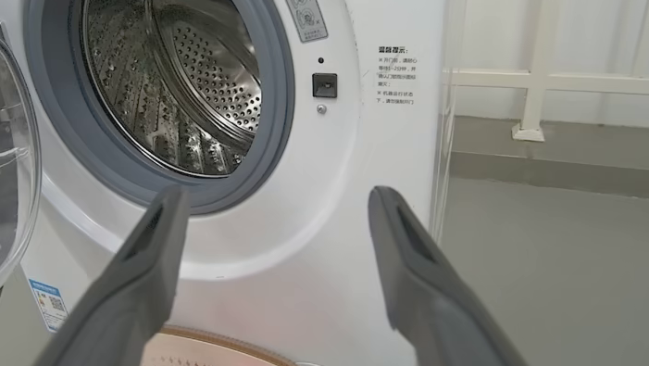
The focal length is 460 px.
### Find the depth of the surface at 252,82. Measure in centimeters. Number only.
73.4

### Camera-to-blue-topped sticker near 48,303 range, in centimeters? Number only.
67.2

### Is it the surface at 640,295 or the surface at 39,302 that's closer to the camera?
surface at 39,302

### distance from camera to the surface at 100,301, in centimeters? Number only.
6.5

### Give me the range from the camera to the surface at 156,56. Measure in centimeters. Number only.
68.3

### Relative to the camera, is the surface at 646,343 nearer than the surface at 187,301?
no

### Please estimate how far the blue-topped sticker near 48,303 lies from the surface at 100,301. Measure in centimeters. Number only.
74.4

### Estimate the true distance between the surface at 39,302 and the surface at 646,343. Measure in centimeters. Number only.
91.4

